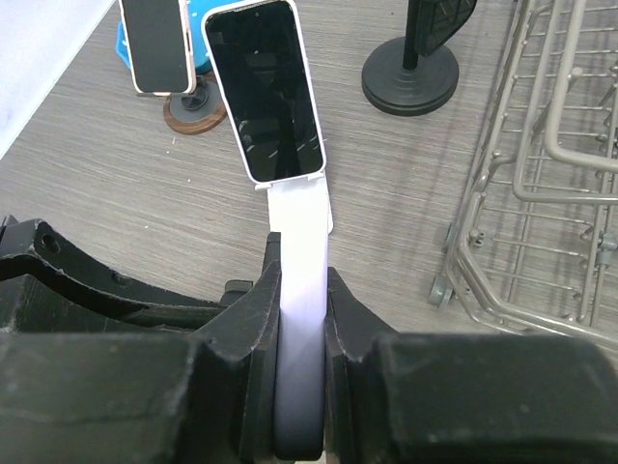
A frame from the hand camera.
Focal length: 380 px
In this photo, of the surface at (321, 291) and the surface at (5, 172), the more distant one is the surface at (5, 172).
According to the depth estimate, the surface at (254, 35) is 29.1 centimeters from the camera.
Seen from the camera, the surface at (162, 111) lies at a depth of 50.0 centimeters.
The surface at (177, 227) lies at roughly 42.8 centimeters from the camera.
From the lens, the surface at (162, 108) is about 50.3 centimeters away.
